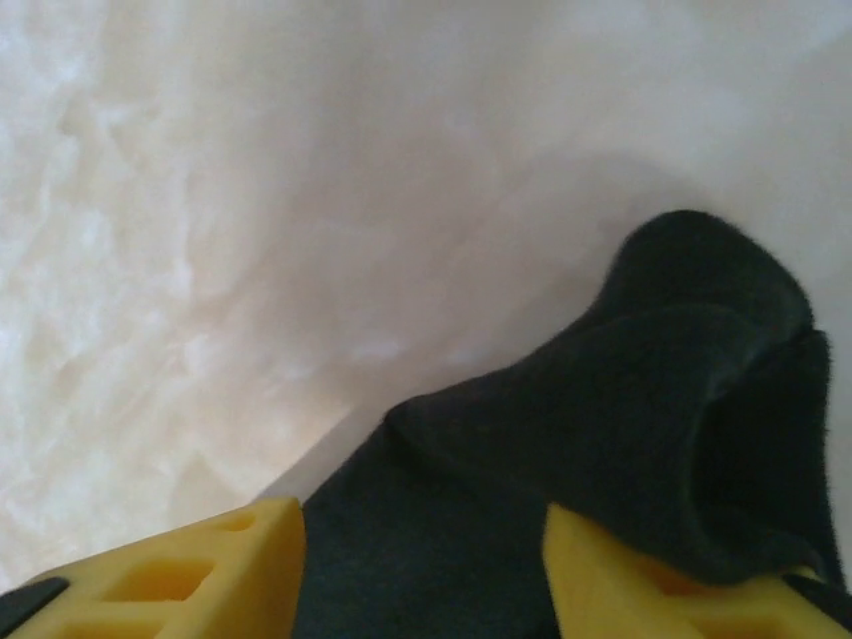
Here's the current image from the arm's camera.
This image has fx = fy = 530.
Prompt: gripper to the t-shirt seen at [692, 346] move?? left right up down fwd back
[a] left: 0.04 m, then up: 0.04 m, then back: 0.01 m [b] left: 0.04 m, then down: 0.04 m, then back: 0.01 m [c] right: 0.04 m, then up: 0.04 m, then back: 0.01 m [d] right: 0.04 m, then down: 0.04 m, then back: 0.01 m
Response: [c] right: 0.04 m, then up: 0.04 m, then back: 0.01 m

